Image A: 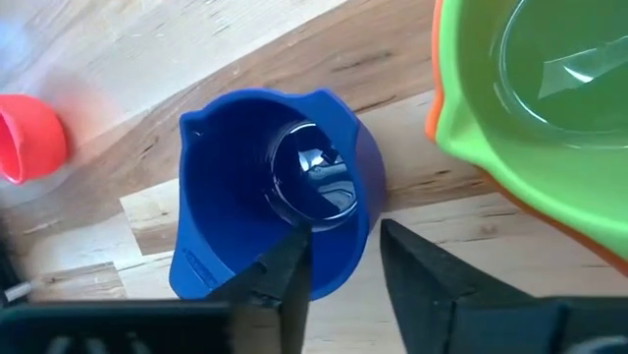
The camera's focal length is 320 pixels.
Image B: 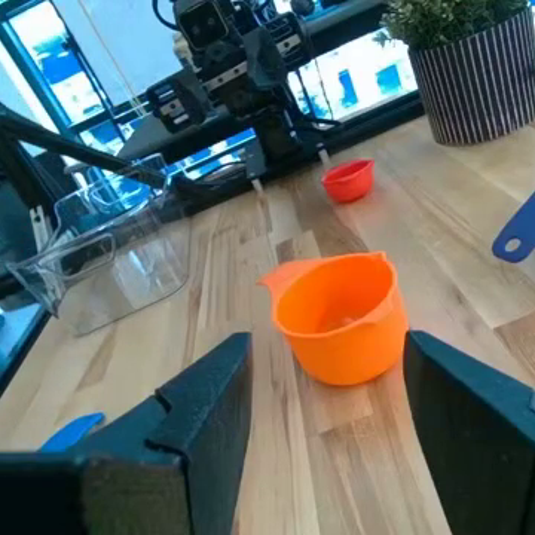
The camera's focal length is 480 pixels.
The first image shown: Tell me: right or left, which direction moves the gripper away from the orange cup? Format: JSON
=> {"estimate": "right"}
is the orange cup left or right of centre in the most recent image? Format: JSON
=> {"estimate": "right"}
